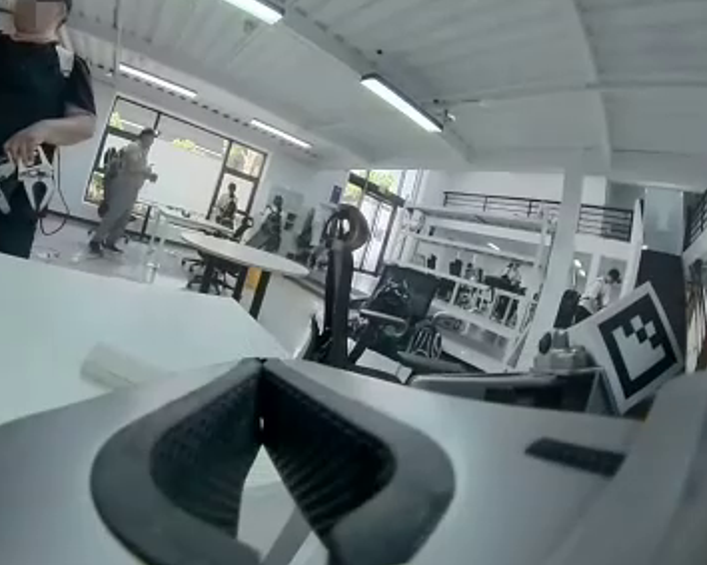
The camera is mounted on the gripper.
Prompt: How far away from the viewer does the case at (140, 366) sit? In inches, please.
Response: ~13.4 inches.

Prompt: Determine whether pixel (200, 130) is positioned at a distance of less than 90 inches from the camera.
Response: No.

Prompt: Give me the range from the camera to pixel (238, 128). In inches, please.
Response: ~164.5 inches.

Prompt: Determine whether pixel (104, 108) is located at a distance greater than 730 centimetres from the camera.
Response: No.

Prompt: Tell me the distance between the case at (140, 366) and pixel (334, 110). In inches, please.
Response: ~173.3 inches.

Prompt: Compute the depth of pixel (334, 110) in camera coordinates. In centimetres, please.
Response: ~391.5 centimetres.

